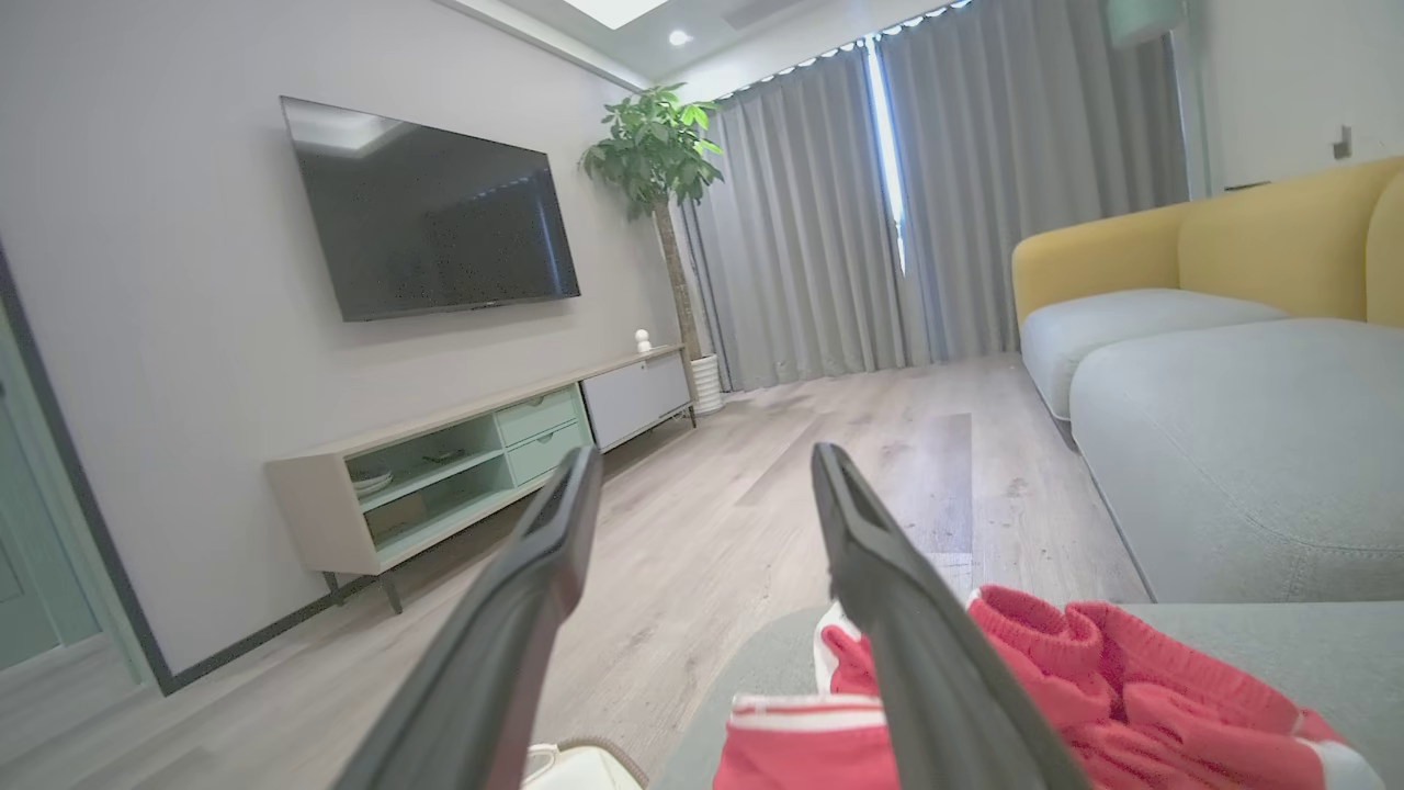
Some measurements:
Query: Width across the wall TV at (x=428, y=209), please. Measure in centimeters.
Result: It's about 73.8 cm across.
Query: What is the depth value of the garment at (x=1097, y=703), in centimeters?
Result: Estimated at 21.4 cm.
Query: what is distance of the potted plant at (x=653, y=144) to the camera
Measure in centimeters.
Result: It's roughly 297.0 cm from the lens.
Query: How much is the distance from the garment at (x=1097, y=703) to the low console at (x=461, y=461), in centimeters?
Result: 195.2 cm
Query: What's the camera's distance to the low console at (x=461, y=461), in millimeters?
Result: 1883 mm, roughly.
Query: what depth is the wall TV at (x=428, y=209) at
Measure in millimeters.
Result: Somewhere near 2042 mm.
